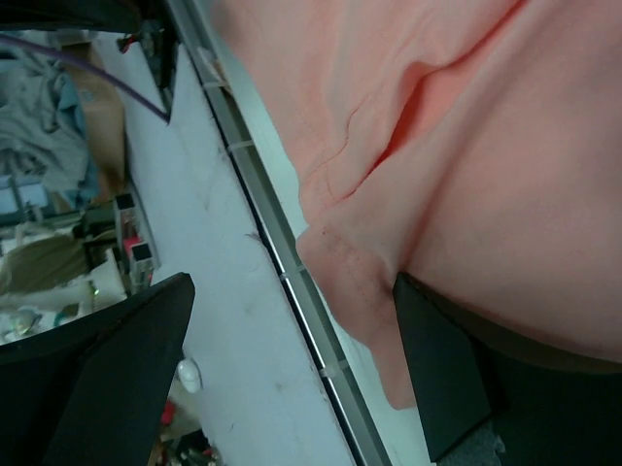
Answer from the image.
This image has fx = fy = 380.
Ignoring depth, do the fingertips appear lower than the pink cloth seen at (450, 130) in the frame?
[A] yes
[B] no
A
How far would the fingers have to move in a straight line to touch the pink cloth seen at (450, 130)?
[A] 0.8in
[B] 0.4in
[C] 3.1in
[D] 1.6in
C
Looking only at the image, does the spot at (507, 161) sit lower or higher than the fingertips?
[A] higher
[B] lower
A
